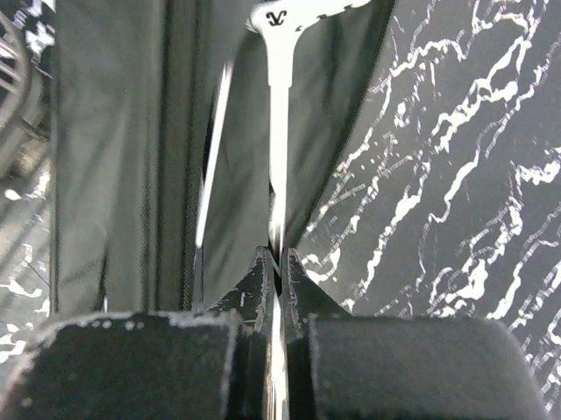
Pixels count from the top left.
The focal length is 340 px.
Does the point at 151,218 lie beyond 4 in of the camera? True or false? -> True
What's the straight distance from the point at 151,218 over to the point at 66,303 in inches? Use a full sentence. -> Between the point at 151,218 and the point at 66,303, the distance is 3.0 in.
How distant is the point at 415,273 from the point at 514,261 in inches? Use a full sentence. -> The distance from the point at 514,261 to the point at 415,273 is 5.2 in.
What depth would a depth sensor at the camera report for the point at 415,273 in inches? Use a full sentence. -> In camera coordinates, the point at 415,273 has a depth of 12.6 in.
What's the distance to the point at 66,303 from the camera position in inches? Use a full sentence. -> Seen from the camera, the point at 66,303 lies at a depth of 8.7 in.
